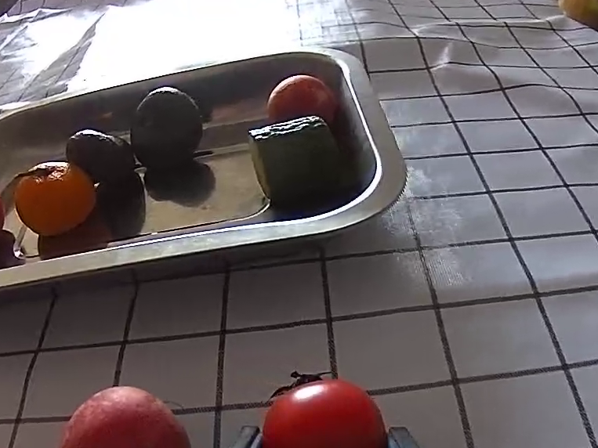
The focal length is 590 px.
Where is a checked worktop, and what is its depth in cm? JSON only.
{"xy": [588, 294], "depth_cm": 21.7}
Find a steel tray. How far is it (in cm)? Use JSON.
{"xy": [376, 192], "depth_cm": 22.2}
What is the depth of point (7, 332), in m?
0.231
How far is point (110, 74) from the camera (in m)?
0.384
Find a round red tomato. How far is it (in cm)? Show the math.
Pixel: (323, 438)
Endpoints: (262, 438), (387, 438)
Apparent size = 387 − 262 = 125 px
Physical size ≈ 2.8 cm
Depth = focal length × physical size / apparent size = 590 × 2.8 / 125 = 13.2 cm
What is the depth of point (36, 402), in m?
0.203
